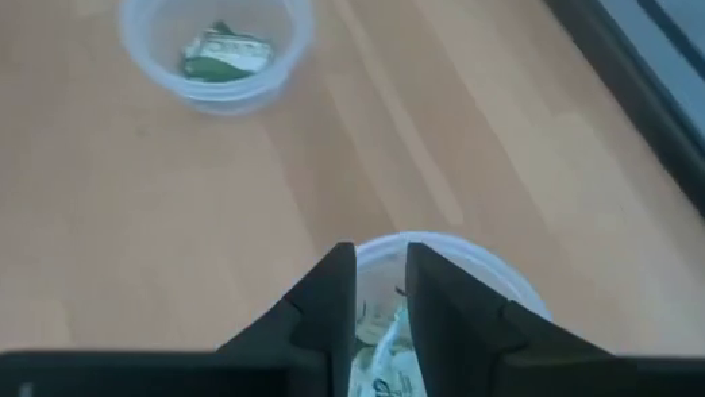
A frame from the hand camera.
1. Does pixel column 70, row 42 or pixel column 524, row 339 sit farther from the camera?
pixel column 70, row 42
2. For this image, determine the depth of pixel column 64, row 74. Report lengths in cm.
approximately 27.6 centimeters
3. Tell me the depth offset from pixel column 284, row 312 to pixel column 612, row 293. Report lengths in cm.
approximately 20.0 centimeters
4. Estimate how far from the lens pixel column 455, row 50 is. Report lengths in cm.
approximately 32.1 centimeters
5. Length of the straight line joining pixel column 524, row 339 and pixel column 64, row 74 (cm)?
approximately 31.9 centimeters
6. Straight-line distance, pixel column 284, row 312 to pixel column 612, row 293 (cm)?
approximately 26.3 centimeters
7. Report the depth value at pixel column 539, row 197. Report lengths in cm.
approximately 28.7 centimeters
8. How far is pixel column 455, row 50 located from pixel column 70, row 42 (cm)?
approximately 26.8 centimeters
